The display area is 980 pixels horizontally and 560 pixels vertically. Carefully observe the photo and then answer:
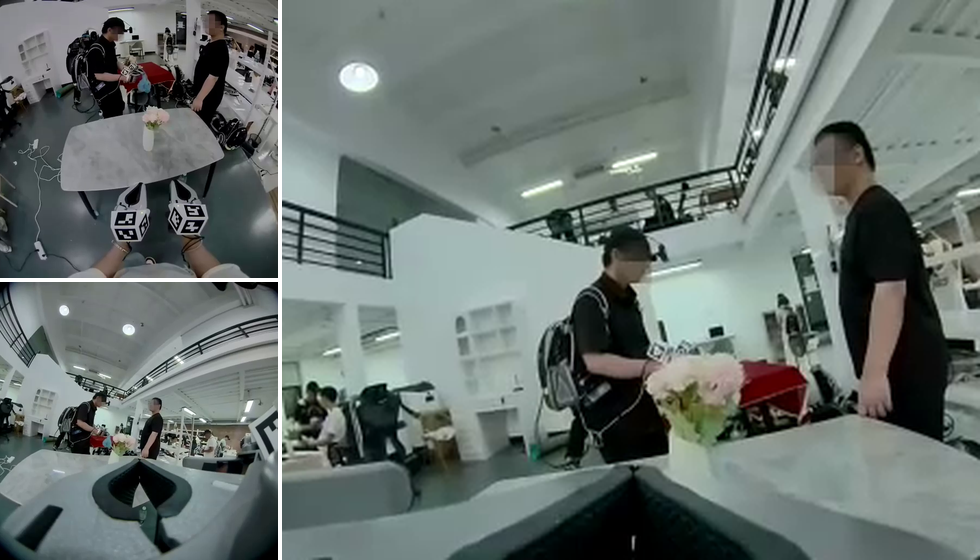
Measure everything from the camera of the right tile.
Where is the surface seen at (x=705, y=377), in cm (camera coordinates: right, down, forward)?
(11.1, 14.5, 46.7)

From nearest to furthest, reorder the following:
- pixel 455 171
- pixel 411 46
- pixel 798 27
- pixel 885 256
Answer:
pixel 885 256, pixel 798 27, pixel 411 46, pixel 455 171

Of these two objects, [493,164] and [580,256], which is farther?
[493,164]

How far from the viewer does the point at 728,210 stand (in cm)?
558.4

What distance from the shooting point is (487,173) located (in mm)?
7753

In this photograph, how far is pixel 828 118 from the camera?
7.134 feet

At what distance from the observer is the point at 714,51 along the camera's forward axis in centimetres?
478.7

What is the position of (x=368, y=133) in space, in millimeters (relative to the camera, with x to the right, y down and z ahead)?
(-4777, -2745, 4853)

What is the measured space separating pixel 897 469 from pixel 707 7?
574.0 cm

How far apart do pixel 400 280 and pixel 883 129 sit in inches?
266.50

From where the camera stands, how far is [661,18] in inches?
188.32

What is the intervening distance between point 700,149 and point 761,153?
4.90 meters

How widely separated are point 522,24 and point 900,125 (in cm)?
537.9

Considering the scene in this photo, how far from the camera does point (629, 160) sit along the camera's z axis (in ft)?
27.49

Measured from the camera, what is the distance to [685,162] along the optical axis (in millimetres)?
8988

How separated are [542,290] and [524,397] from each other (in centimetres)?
136.3

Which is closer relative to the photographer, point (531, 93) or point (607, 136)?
point (531, 93)

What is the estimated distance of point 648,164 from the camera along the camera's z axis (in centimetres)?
877.1

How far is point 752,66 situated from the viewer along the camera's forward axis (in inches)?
189.49

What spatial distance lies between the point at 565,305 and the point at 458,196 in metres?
5.19

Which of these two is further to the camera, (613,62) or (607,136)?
(607,136)

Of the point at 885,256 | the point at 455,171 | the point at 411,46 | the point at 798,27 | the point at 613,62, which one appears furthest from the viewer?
the point at 455,171

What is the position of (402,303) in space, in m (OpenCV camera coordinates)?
(-3.552, 0.320, 4.501)
